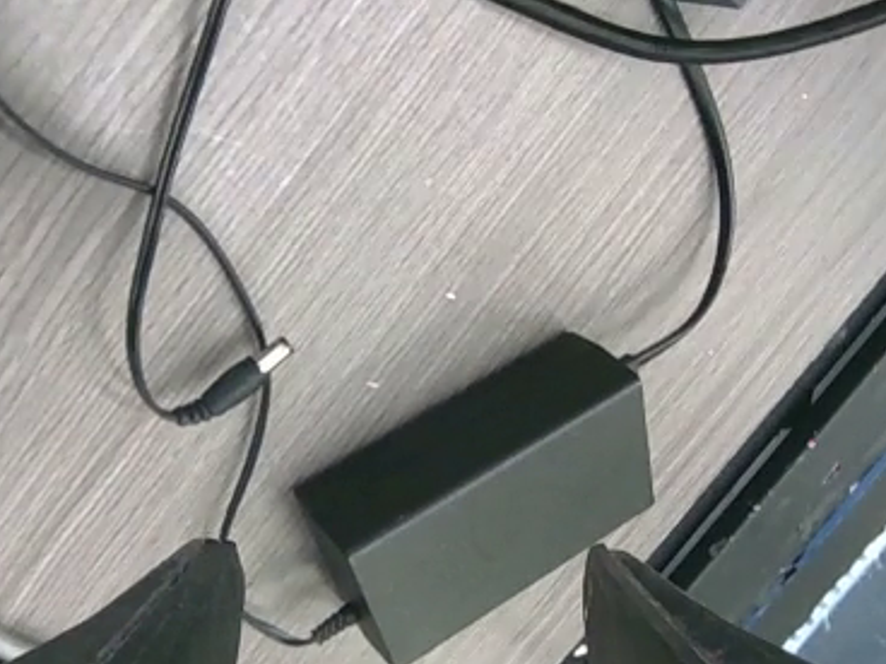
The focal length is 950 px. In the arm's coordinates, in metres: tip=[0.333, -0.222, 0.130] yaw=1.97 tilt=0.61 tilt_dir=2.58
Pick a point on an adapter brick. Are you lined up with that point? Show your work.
Adapter brick: pixel (477, 491)
Where the gripper would land if it went straight down: (180, 303)
Error right in the image ~ 0.068 m
Error up in the image ~ -0.059 m
Image right, in the arm's axes = (cos(yaw), sin(yaw)) = (cos(1.97), sin(1.97)) = (-0.389, 0.921)
Image up, in the arm's axes = (-sin(yaw), cos(yaw)) = (-0.921, -0.389)
Move = error right * image right + error up * image up = 0.068 * (-0.389, 0.921) + (-0.059) * (-0.921, -0.389) = (0.028, 0.086) m
New position = tip + move = (0.333, -0.222) + (0.028, 0.086) = (0.361, -0.136) m
Distance to move = sqrt(0.028**2 + 0.086**2) = 0.090 m
Lined up (within 0.02 m)? 0.090 >= 0.02, so no
